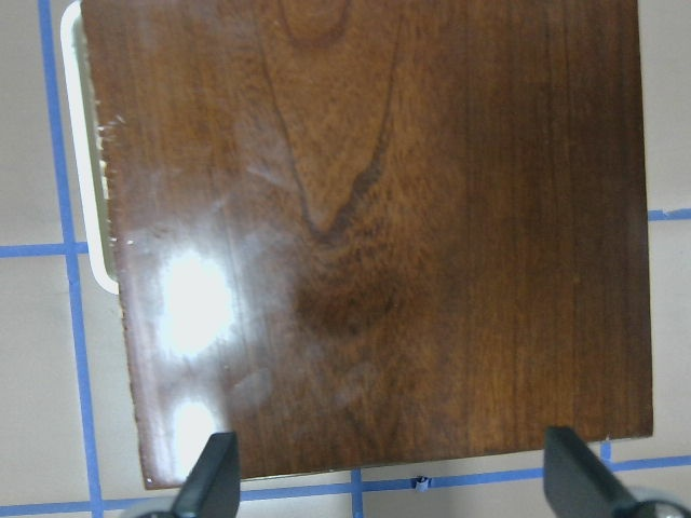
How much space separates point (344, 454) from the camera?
9.79 inches

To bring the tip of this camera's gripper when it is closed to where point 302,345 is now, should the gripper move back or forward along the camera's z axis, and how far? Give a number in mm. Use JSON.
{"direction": "forward", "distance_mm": 83}

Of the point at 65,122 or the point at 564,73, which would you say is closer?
the point at 564,73

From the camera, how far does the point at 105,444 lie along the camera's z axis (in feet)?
1.498

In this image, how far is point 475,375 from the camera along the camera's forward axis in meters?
0.249

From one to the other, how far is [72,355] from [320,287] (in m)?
0.320

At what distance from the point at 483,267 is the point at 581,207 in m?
0.056

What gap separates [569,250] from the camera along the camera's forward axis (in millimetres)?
246

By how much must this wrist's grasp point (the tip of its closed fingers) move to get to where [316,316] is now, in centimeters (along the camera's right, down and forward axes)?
(-2.8, -3.0, 8.2)

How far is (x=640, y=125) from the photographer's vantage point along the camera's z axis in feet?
0.793

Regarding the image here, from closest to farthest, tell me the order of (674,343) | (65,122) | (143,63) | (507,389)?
(143,63) < (507,389) < (65,122) < (674,343)

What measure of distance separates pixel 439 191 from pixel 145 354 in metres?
0.161

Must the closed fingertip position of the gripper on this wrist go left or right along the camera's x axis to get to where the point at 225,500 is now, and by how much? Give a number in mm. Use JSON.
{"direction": "left", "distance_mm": 45}

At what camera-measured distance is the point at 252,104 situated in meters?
0.232

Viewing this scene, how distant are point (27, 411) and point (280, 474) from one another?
0.328 metres

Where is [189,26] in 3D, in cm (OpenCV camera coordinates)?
(-7.2, -10.7, 22.8)

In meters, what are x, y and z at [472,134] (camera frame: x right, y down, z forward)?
(0.059, -0.060, 0.238)

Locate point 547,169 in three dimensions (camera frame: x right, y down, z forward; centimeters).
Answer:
(9.6, -4.4, 24.2)

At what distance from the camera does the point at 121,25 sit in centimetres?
22.6

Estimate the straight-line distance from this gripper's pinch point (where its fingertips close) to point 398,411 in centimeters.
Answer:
9.1

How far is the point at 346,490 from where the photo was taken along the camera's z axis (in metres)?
0.466

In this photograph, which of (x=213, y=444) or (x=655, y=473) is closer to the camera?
(x=213, y=444)

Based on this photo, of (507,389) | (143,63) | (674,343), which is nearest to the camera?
(143,63)

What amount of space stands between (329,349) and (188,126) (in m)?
0.124

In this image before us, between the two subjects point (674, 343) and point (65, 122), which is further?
point (674, 343)

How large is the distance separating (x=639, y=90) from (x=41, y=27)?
45.7cm

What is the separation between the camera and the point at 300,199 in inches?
9.33
